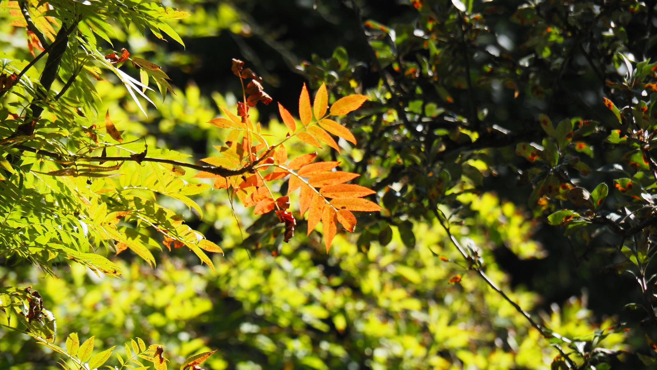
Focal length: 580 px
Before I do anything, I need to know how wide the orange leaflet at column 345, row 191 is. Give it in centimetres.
Approximately 1.3 centimetres.

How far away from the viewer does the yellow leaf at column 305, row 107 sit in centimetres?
Approximately 54.7 centimetres.

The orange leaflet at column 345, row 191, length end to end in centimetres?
Approximately 5.2 centimetres.

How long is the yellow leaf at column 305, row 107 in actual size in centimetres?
Approximately 3.9 centimetres.

